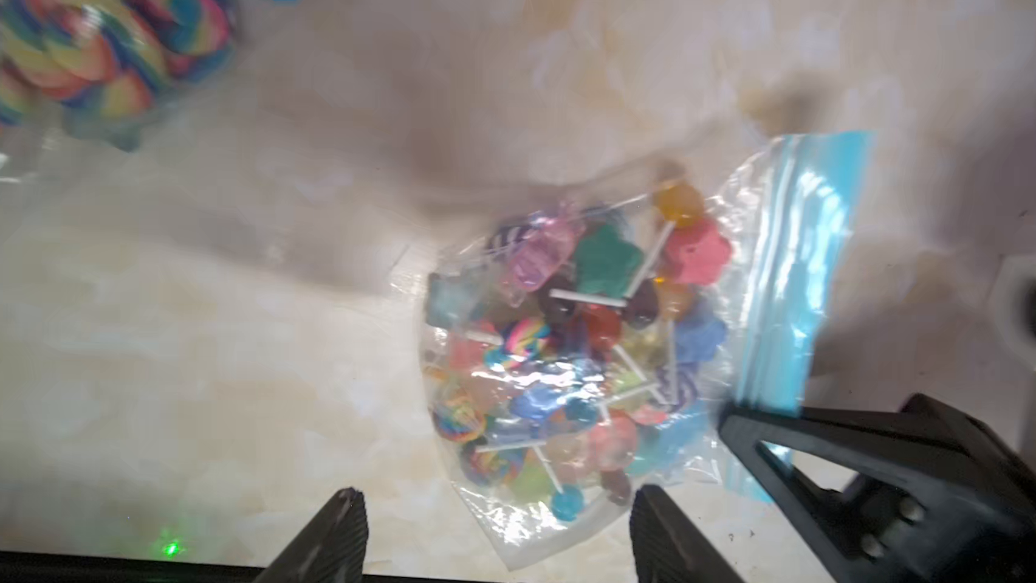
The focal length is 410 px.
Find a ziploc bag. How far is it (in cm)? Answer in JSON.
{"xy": [632, 306], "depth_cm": 13.6}
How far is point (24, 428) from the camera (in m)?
0.134
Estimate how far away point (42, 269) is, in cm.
11.2
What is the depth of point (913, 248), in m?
0.167
